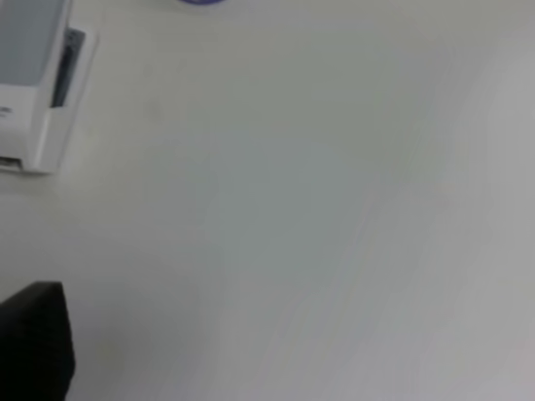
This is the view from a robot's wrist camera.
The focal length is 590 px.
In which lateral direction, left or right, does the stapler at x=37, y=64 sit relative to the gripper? I'd say left.
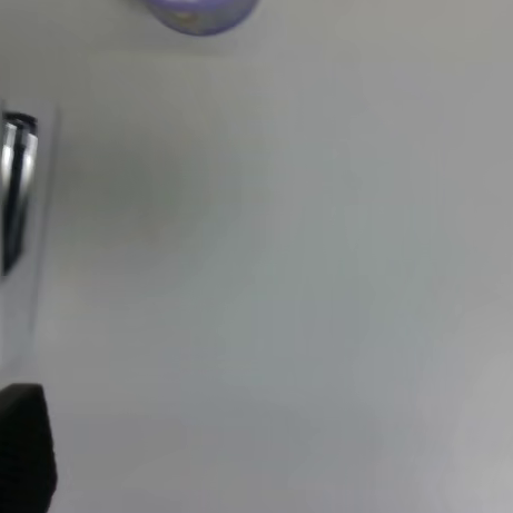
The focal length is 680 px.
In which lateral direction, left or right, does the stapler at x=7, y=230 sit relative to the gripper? I'd say left.
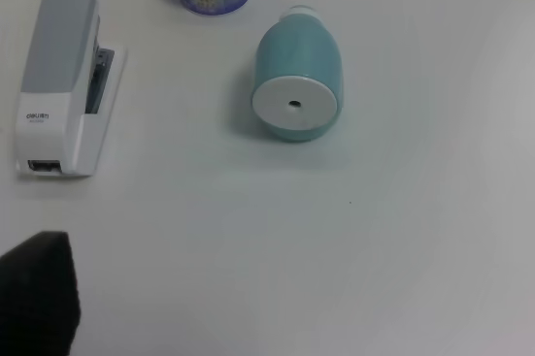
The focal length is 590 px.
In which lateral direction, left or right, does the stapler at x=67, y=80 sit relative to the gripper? I'd say left.
